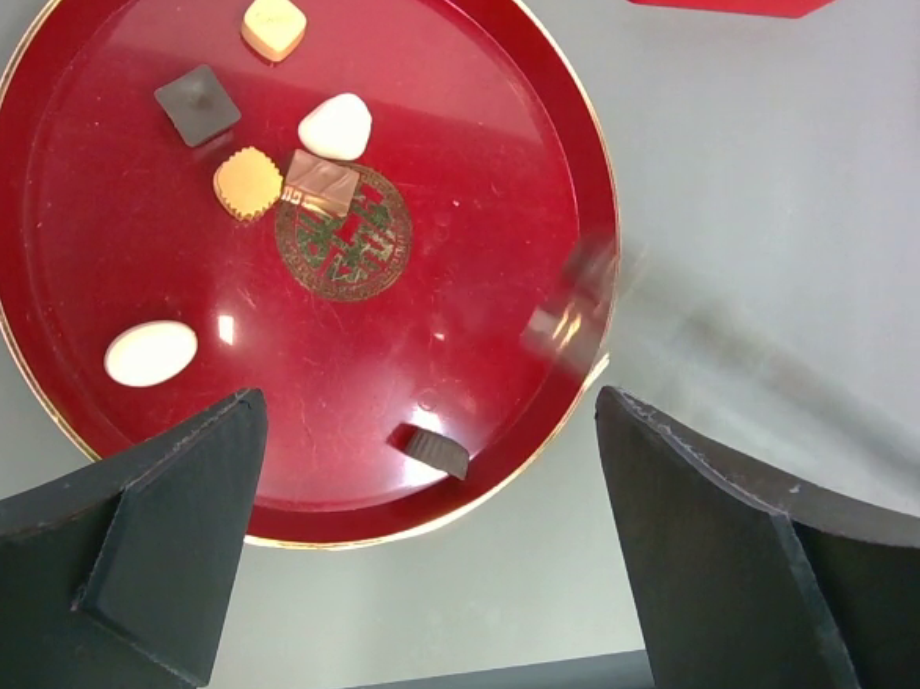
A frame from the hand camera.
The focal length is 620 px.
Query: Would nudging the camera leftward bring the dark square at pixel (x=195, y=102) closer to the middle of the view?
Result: yes
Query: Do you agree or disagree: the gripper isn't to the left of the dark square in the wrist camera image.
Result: agree
